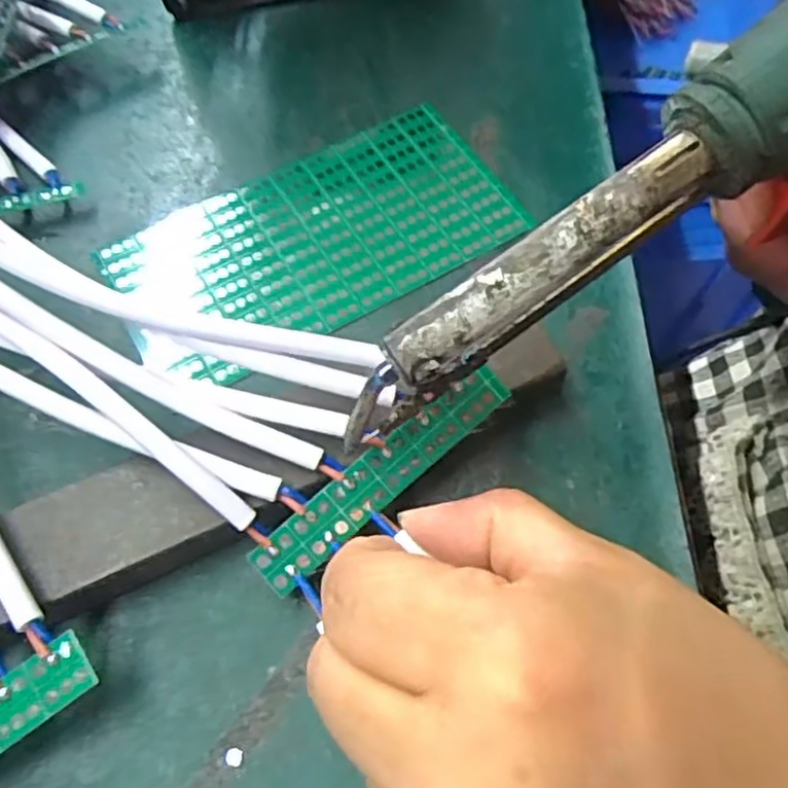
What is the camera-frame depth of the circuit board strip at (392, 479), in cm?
19.0
